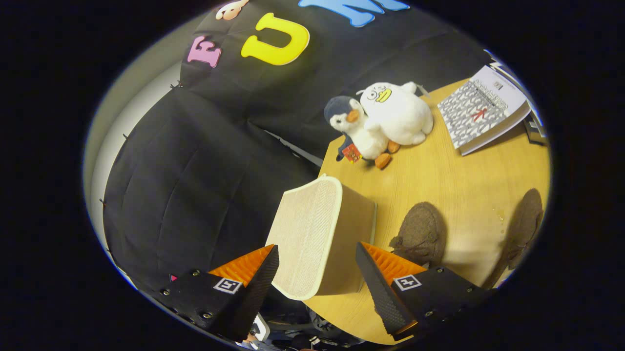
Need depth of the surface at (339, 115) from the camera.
About 34.8 centimeters.
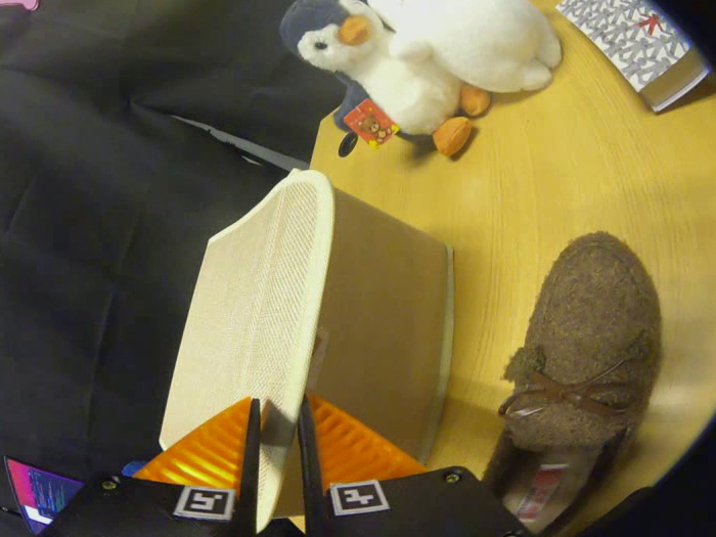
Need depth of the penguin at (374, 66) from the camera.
About 26.7 centimeters.
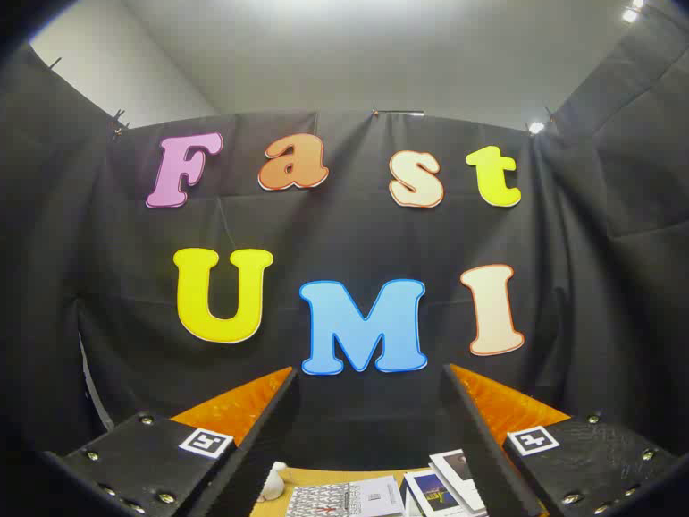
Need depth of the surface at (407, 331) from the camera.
About 76.9 centimeters.
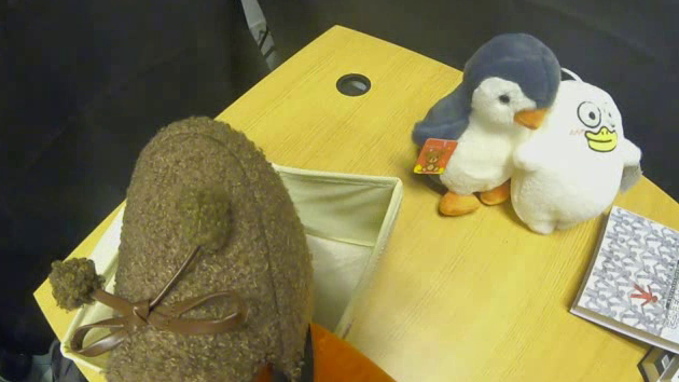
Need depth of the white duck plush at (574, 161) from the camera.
About 30.2 centimeters.
